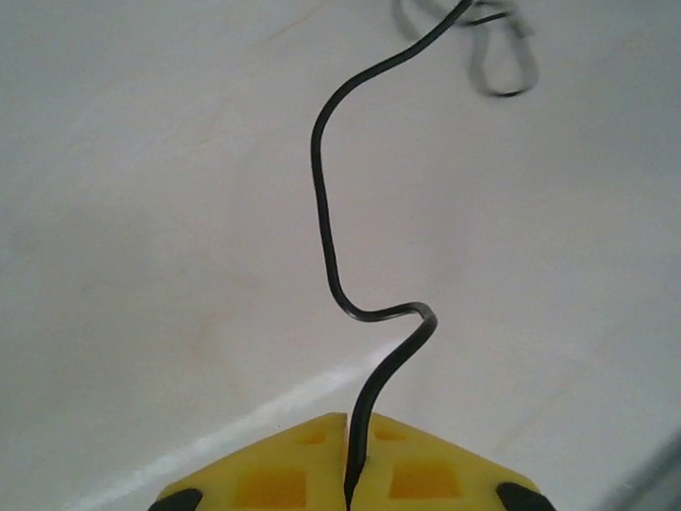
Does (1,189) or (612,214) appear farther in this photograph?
(612,214)

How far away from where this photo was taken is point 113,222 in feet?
0.434

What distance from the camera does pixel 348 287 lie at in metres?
0.168

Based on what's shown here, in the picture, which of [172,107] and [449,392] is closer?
[172,107]

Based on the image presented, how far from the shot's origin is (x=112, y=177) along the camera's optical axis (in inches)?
5.20

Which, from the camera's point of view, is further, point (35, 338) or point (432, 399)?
point (432, 399)

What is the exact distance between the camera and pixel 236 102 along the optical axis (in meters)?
0.148

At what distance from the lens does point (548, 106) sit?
0.214m

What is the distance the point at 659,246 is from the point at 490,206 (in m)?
0.131

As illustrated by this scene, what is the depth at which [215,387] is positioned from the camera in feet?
0.480

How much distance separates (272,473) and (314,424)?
14 millimetres

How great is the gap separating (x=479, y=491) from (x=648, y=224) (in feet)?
0.818

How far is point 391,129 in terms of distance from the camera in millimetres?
175

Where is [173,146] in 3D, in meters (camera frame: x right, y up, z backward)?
(-0.050, 0.033, -0.139)

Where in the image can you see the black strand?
(318, 183)

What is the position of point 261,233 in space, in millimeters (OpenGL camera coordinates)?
(-26, 7, -153)

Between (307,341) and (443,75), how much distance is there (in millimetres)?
117

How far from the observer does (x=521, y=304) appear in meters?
0.209
